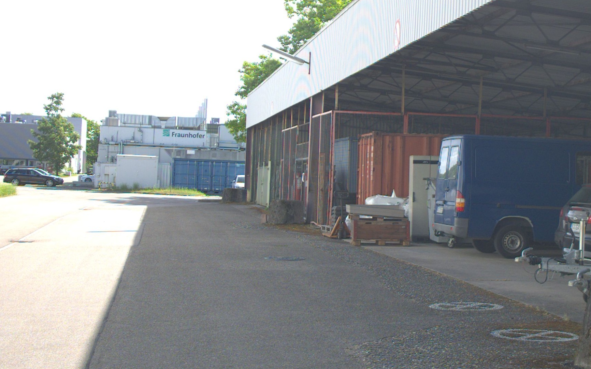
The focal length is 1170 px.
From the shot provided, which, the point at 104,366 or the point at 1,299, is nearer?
the point at 104,366

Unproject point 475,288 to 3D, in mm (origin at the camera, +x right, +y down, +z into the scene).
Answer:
(2446, 1398, 15890)

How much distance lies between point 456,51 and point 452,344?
2347cm

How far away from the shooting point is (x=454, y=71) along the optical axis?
39.4m

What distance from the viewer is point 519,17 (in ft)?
88.7

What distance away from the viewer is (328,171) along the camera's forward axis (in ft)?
116

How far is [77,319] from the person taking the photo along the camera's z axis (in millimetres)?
12004

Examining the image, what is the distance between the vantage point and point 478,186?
21601 mm

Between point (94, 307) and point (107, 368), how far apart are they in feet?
12.6

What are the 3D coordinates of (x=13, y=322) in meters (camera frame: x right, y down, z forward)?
(-2.83, 1.37, 11.76)

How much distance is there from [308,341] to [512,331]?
7.27ft

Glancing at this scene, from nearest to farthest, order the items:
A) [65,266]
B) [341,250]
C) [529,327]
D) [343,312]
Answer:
1. [529,327]
2. [343,312]
3. [65,266]
4. [341,250]

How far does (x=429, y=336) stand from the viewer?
11.2m

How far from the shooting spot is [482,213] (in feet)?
70.9

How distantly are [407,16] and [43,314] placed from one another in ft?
39.1

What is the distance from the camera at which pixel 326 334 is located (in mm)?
11204

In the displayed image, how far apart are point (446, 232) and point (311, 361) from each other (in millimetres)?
13389

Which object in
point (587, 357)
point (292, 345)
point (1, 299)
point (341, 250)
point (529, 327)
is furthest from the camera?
point (341, 250)

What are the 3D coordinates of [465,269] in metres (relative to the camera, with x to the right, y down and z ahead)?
(2.76, 1.37, 18.96)

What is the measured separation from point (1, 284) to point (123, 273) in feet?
6.95

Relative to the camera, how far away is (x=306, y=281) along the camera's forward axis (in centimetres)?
1668

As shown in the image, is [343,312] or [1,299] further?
[1,299]

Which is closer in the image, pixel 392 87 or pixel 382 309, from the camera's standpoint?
pixel 382 309
